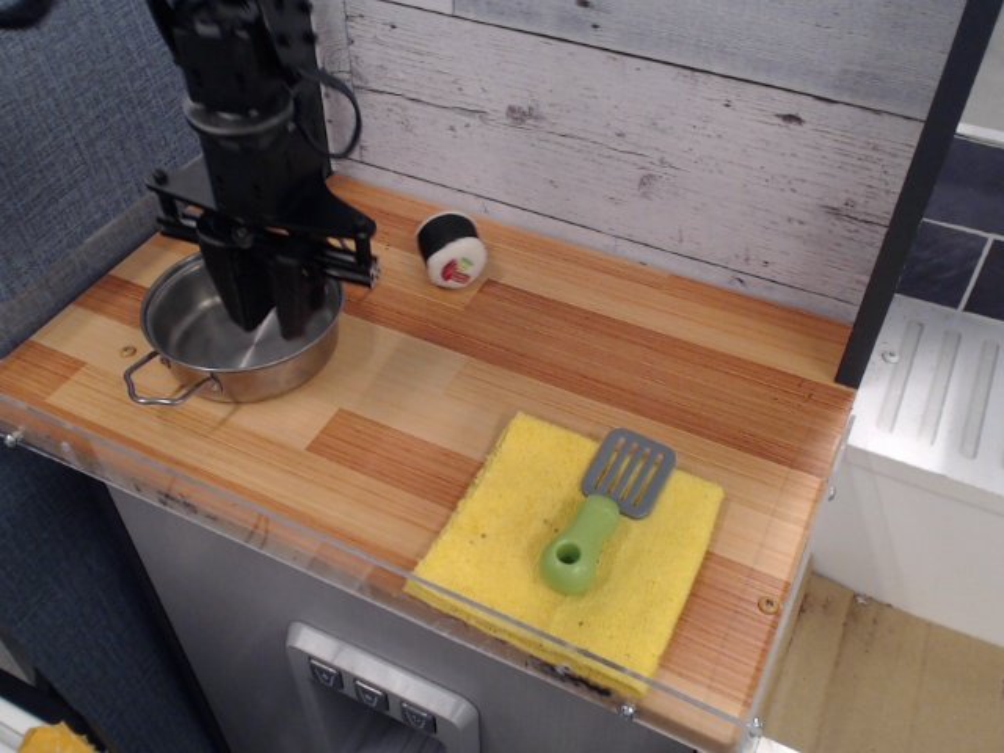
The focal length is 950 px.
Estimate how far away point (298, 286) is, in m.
0.392
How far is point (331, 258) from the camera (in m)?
0.390
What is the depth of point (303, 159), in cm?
38.2
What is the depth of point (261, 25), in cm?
33.1
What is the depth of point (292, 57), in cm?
34.2
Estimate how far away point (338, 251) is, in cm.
39.3
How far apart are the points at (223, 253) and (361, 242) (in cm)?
6.1
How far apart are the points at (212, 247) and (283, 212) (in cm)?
3.9
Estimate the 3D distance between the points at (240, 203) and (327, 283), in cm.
4.8
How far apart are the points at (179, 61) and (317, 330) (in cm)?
12.1
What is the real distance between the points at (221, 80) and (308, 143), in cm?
5.2
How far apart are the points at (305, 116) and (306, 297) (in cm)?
7.2
